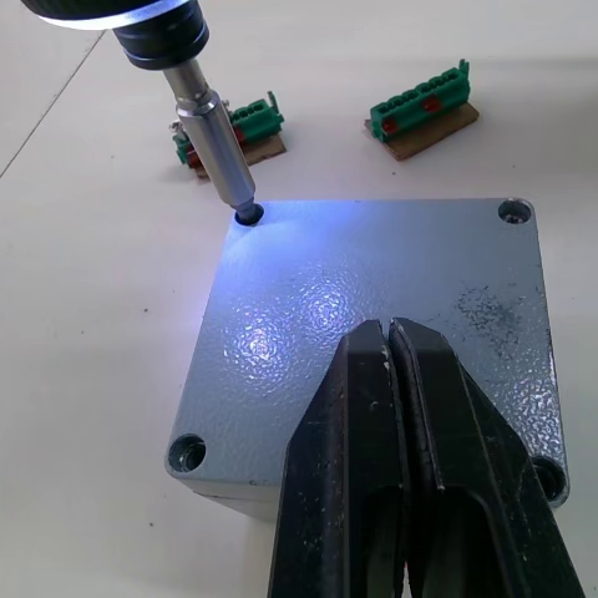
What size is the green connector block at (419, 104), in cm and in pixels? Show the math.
Actual size ≈ 4.8 cm
Endpoints: (372, 129), (468, 79)
Size in the image = √((468 − 372)² + (129 − 79)²) = 108 px
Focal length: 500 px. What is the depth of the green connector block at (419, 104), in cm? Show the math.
Depth = focal length × actual size ÷ size in the image = 500 × 4.8 ÷ 108 = 22.2 cm
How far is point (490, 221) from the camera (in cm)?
11.9
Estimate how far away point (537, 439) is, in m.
0.09
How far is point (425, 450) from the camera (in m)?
0.06
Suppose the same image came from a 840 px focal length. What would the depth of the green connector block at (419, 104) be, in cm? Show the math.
Depth = focal length × actual size ÷ size in the image = 840 × 4.8 ÷ 108 = 37.3 cm
